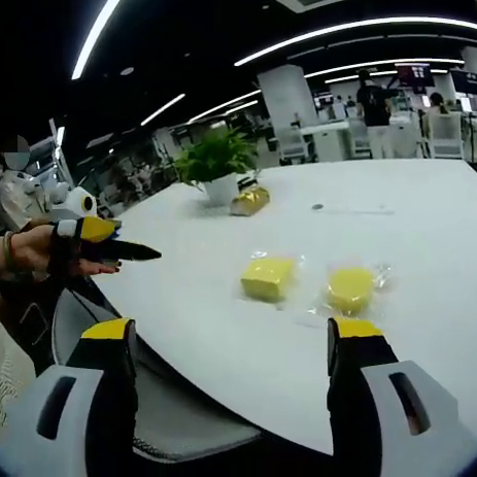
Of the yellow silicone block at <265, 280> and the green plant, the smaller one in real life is the yellow silicone block.
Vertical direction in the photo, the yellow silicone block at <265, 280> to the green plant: up.
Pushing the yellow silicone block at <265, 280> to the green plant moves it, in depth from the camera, farther
